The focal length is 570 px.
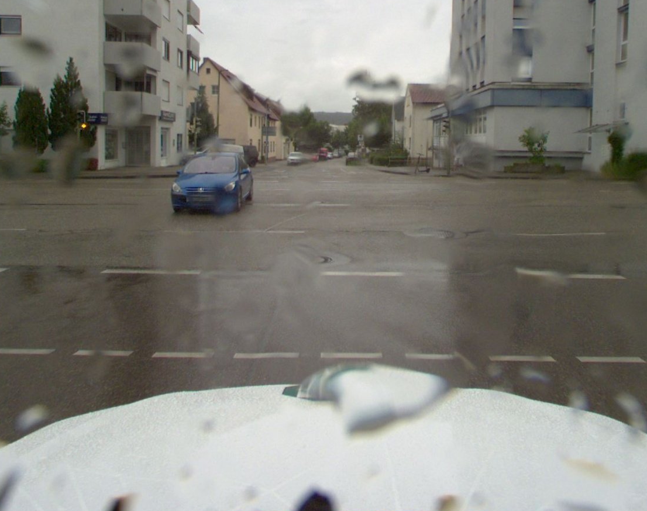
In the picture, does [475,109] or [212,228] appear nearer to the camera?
[212,228]

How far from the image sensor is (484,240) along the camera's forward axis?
10.7 meters

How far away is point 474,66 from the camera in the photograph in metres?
36.6

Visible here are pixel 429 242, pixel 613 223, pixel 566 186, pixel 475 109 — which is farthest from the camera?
pixel 475 109

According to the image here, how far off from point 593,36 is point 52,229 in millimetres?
30443

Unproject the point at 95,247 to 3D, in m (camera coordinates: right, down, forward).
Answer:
(-4.12, -0.17, 10.28)

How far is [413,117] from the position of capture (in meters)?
68.0

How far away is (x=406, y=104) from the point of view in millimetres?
74509

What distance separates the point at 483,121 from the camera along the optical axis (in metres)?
35.0

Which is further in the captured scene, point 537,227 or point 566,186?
point 566,186

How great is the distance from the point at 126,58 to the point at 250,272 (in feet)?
87.7

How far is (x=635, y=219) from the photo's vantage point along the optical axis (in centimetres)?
1319

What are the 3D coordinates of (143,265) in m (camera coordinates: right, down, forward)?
(-2.81, 0.12, 8.91)

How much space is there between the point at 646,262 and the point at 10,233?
38.5ft

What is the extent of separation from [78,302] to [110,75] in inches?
1155

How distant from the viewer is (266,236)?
11158 millimetres

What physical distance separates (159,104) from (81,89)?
572 centimetres

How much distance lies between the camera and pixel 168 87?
37525mm

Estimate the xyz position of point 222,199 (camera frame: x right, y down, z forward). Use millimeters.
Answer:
(-2613, -1430, 14458)

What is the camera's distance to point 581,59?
31040 millimetres

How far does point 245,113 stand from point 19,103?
34280 mm

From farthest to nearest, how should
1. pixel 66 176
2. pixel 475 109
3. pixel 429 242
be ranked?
pixel 475 109, pixel 66 176, pixel 429 242

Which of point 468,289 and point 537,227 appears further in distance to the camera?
point 537,227
